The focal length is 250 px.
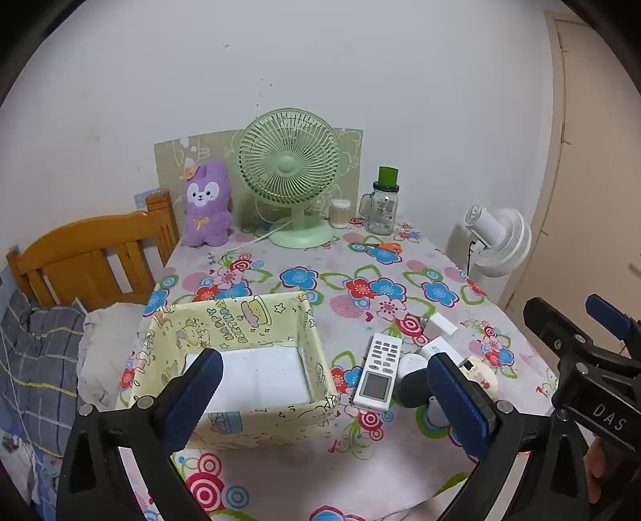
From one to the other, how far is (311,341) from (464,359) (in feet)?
0.825

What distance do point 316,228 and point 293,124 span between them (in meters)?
0.288

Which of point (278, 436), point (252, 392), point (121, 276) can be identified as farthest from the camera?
point (121, 276)

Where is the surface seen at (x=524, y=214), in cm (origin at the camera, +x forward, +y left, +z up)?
(96.1, -108.6, 35.3)

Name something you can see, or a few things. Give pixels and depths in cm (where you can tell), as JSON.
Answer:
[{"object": "cotton-swab jar", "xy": [339, 213], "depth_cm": 67.3}, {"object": "yellow cartoon-print box", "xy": [240, 361], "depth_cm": 30.8}, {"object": "wooden headboard", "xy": [88, 257]}, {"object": "green desk fan", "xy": [291, 180], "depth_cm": 45.6}, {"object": "white remote", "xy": [379, 371], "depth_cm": 29.8}, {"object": "purple plush", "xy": [206, 204], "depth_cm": 53.8}]

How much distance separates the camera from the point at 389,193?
0.600 m

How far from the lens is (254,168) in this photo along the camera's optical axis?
446 mm

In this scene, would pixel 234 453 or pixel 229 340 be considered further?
pixel 229 340

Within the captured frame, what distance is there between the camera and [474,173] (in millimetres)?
772

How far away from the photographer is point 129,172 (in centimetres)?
49.3

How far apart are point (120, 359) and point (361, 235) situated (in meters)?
0.662

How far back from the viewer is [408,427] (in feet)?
0.813

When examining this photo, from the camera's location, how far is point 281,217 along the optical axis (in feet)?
2.339

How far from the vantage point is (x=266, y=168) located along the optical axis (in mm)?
440

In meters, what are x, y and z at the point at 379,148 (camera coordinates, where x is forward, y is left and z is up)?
(0.658, -0.171, 0.397)

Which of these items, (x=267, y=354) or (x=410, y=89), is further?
(x=410, y=89)

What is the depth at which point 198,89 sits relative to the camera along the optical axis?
1.420ft

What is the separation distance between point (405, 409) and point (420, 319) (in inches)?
6.82
